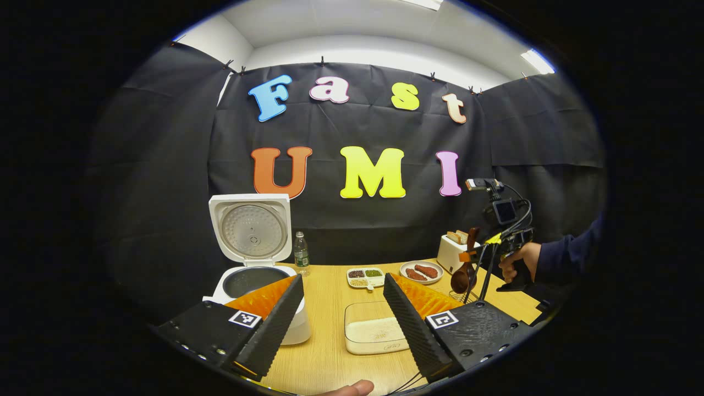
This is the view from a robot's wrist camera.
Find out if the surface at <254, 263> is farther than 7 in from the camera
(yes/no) Yes
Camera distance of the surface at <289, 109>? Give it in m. 0.739 m
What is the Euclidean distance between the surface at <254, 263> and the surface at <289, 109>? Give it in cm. 79.6 cm
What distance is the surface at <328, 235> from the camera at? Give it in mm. 798 mm
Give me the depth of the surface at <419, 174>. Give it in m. 0.843 m
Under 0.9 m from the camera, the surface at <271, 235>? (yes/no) Yes
